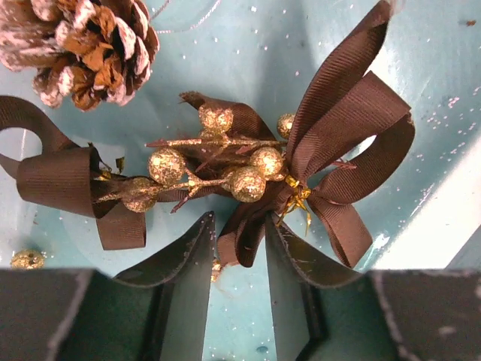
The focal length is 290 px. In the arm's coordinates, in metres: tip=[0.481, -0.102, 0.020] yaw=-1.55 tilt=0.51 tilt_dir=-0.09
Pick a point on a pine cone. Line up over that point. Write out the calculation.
Pine cone: pixel (92, 49)
Spot straight below the gripper: (239, 217)
Error right in the image ≈ -0.043 m
Error up in the image ≈ 0.077 m
Image right, in the arm's axes = (cos(yaw), sin(yaw)) = (cos(-1.55), sin(-1.55)) = (0.021, -1.000)
Image up, in the arm's axes = (-sin(yaw), cos(yaw)) = (1.000, 0.021)
Move = error right * image right + error up * image up = -0.043 * (0.021, -1.000) + 0.077 * (1.000, 0.021) = (0.076, 0.045) m
Goal = tip + move = (0.481, -0.102) + (0.076, 0.045) = (0.557, -0.057) m
Length of the move = sqrt(0.076^2 + 0.045^2) = 0.088 m
Lined up already (within 0.02 m)? 0.088 >= 0.02, so no
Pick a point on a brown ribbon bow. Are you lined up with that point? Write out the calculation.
Brown ribbon bow: pixel (348, 107)
Spot straight below the gripper: (239, 217)
Error right in the image ≈ 0.035 m
Error up in the image ≈ 0.058 m
Image right, in the arm's axes = (cos(yaw), sin(yaw)) = (cos(-1.55), sin(-1.55)) = (0.021, -1.000)
Image up, in the arm's axes = (-sin(yaw), cos(yaw)) = (1.000, 0.021)
Move = error right * image right + error up * image up = 0.035 * (0.021, -1.000) + 0.058 * (1.000, 0.021) = (0.059, -0.034) m
Goal = tip + move = (0.481, -0.102) + (0.059, -0.034) = (0.540, -0.136) m
Length of the move = sqrt(0.059^2 + (-0.034)^2) = 0.068 m
Lined up (within 0.02 m)? 0.068 >= 0.02, so no
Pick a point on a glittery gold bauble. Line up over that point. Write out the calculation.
Glittery gold bauble: pixel (248, 180)
Spot straight below the gripper: (239, 217)
Error right in the image ≈ 0.003 m
Error up in the image ≈ 0.033 m
Image right, in the arm's axes = (cos(yaw), sin(yaw)) = (cos(-1.55), sin(-1.55)) = (0.021, -1.000)
Image up, in the arm's axes = (-sin(yaw), cos(yaw)) = (1.000, 0.021)
Move = error right * image right + error up * image up = 0.003 * (0.021, -1.000) + 0.033 * (1.000, 0.021) = (0.033, -0.002) m
Goal = tip + move = (0.481, -0.102) + (0.033, -0.002) = (0.514, -0.104) m
Length of the move = sqrt(0.033^2 + (-0.002)^2) = 0.033 m
Lined up already (within 0.02 m)? 0.033 >= 0.02, so no
